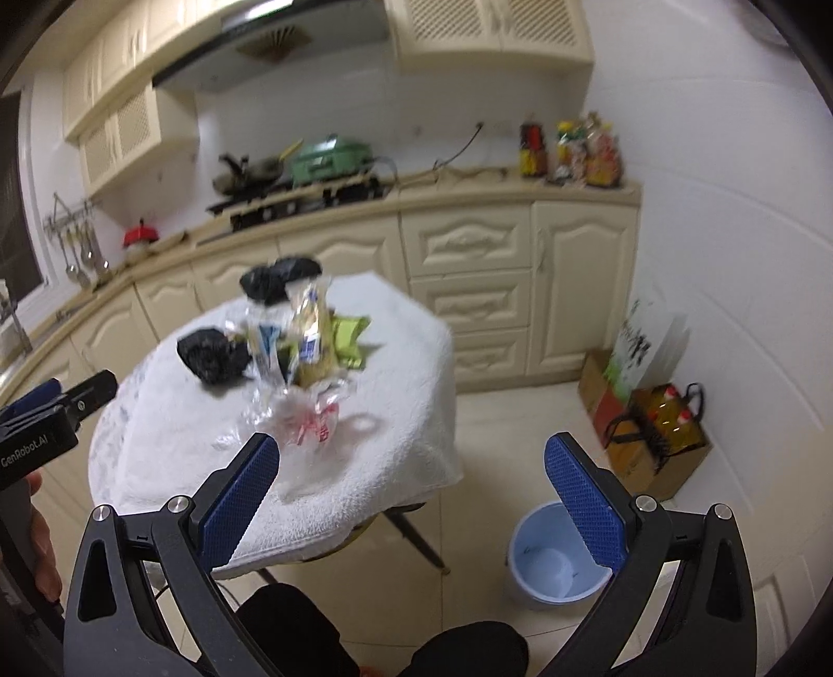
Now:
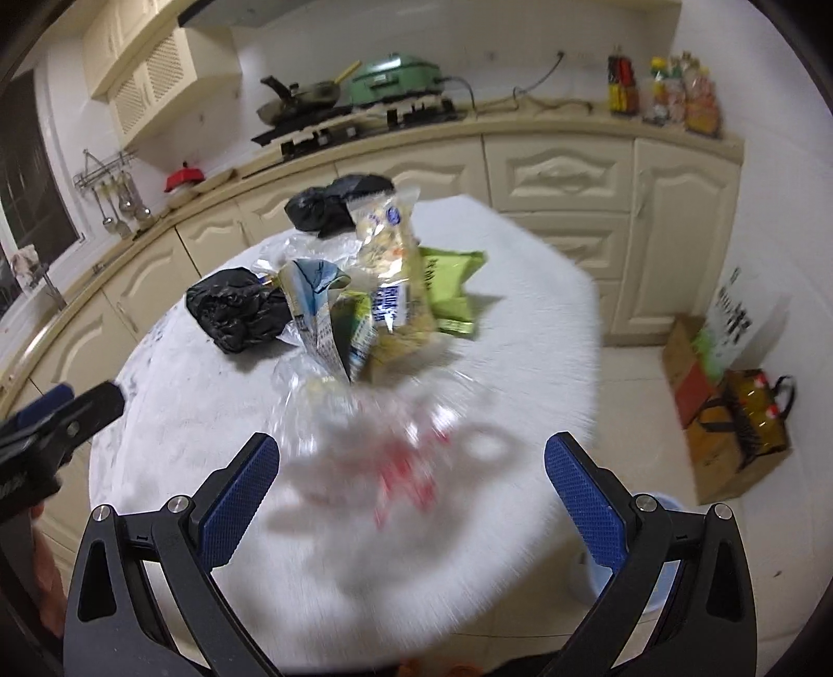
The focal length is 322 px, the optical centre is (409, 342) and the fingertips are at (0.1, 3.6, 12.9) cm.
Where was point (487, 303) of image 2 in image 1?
[373, 348]
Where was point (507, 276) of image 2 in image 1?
[390, 330]
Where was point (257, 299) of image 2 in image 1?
[228, 348]
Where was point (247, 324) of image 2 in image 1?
[221, 364]
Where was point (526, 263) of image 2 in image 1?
[405, 321]
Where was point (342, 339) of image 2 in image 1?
[283, 367]
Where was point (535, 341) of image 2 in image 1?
[400, 368]
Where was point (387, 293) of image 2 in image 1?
[308, 344]
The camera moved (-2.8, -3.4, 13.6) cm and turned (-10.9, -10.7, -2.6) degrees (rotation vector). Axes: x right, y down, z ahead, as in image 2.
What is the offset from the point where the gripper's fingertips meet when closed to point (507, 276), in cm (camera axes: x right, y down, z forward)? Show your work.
Same point in image 1: (390, 330)
Lens distortion: too large to triangulate
Depth by eye ~ 25.0 cm
Right of the camera ~ 8.0 cm
Down from the camera ~ -5.4 cm
From the fingertips = (right, down, depth) - fingertips = (8.0, -5.4, 25.0) - (0.1, 3.6, 12.9) = (7.9, -9.0, 12.1) cm
Between the fingers? no
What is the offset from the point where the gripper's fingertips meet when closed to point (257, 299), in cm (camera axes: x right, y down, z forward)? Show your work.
Same point in image 1: (228, 348)
Lens distortion: too large to triangulate
Depth by eye ~ 23.6 cm
Right of the camera ~ -12.2 cm
Down from the camera ~ -3.5 cm
From the fingertips = (right, down, depth) - fingertips = (-12.2, -3.5, 23.6) - (0.1, 3.6, 12.9) = (-12.3, -7.1, 10.7) cm
Between the fingers? no
